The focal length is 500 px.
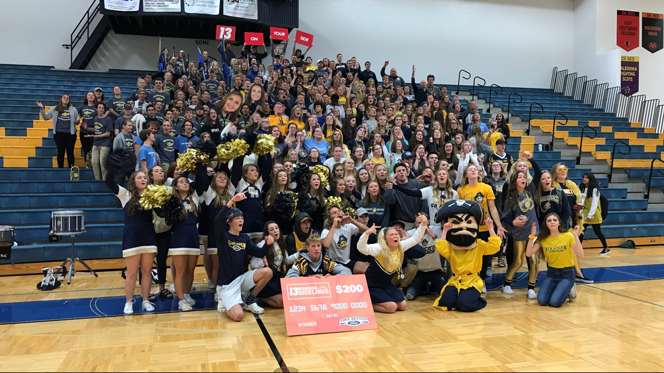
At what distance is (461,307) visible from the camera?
556 centimetres

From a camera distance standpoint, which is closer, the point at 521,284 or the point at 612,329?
the point at 612,329

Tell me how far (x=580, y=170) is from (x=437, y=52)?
8.14m

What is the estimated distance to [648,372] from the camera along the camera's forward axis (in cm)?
379

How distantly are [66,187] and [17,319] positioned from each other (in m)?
4.66

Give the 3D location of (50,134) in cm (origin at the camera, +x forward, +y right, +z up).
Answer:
(1152, -642, 118)

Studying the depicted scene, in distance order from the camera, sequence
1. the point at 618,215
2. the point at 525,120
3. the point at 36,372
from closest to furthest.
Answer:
the point at 36,372, the point at 618,215, the point at 525,120

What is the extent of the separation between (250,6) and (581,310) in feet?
43.8

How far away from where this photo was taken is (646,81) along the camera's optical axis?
1834 centimetres

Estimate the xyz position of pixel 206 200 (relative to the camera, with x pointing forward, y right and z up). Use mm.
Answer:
(6137, -1527, -170)

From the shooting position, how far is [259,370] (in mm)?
3834

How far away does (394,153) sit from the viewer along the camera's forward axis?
29.3 ft

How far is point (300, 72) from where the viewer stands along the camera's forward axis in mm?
12008

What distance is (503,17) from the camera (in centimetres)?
1953

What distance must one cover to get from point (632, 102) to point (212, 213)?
17.0 metres

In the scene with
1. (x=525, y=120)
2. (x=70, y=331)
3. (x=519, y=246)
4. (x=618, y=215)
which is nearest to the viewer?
(x=70, y=331)

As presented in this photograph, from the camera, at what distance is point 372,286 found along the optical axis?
5.72 meters

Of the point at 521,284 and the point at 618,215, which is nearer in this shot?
the point at 521,284

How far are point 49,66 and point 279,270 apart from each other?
14.5m

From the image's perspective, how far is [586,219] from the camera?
9.16 metres

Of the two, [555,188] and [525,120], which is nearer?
[555,188]

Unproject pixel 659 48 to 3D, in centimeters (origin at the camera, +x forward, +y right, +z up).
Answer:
(1855, 1202, 510)

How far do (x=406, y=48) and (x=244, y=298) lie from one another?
1508 centimetres
